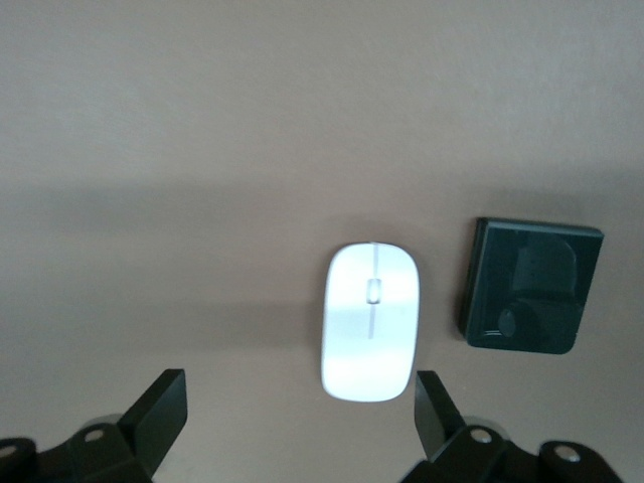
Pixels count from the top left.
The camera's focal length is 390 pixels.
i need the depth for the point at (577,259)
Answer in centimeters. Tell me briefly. The camera depth at the point at (577,259) is 23.8 cm.
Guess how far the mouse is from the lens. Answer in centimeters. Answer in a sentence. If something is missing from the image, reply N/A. The photo places the mouse at a depth of 24.1 cm.
